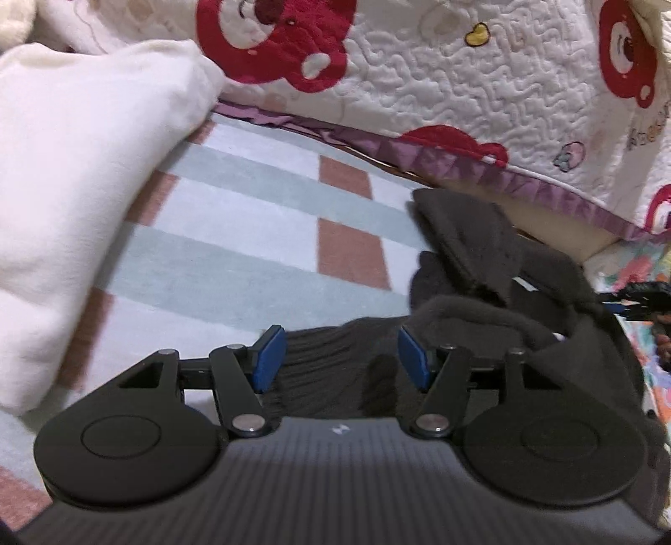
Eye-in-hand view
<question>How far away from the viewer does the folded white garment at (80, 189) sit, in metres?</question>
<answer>0.123 metres</answer>
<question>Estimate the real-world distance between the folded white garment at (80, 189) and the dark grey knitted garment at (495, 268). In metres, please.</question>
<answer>0.380 metres</answer>
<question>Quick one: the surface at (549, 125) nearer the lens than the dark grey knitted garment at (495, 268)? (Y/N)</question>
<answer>N</answer>
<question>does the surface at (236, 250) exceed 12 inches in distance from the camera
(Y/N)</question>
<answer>N</answer>
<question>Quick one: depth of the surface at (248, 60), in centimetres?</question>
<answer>33.2 centimetres</answer>
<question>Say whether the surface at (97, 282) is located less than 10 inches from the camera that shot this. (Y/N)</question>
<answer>Y</answer>
